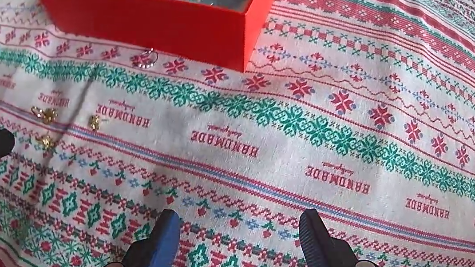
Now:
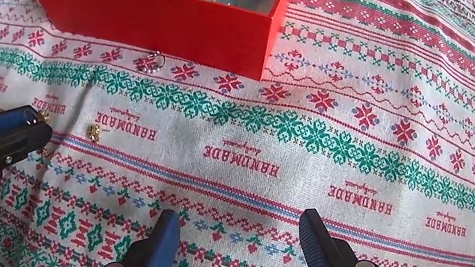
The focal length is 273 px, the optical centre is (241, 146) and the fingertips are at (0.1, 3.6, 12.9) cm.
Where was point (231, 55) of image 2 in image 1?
[215, 50]
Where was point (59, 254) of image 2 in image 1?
[61, 231]
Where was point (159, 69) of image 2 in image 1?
[152, 64]
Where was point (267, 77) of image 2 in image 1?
[250, 68]
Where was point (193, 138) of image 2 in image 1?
[181, 124]
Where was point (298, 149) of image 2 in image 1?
[276, 132]
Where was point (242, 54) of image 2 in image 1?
[224, 49]
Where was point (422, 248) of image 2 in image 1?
[403, 228]
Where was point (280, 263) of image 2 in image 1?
[261, 237]
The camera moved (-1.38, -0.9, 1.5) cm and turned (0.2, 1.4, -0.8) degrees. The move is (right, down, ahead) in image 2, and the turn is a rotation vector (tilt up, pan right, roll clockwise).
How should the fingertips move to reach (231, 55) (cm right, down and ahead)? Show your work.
Match in image 1: (215, 50)
Lens distortion: small
Corrected for the turn = (215, 50) rotated by (-0.2, -1.4, 0.8) degrees = (210, 50)
Parallax in x = 210 - 231 = -21 px
Pixels from centre = 210 - 241 = -31 px
Depth = (focal length · move right - pixels from centre · move ahead) / parallax = (273 · (-1.38) - (-31) · 1.5) / (-21) = (-376.74 - (-46.5)) / (-21) = -330.24 / (-21) = 15.7 cm
Right of the camera ≈ -0.6 cm
Down from the camera ≈ -5.4 cm
From the fingertips = (right, down, depth) - fingertips = (-0.6, -5.4, 15.7) - (0.1, 3.6, 12.9) = (-0.7, -9.0, 2.8) cm
Is that point where the fingertips would close? no
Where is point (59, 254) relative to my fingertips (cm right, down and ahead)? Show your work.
Match in image 1: (61, 231)
Lens distortion: too large to triangulate
Depth ≈ 11.8 cm
Right of the camera ≈ -10.1 cm
Down from the camera ≈ 6.0 cm
From the fingertips = (right, down, depth) - fingertips = (-10.1, 6.0, 11.8) - (0.1, 3.6, 12.9) = (-10.2, 2.4, -1.1) cm
Is that point where the fingertips would close? no
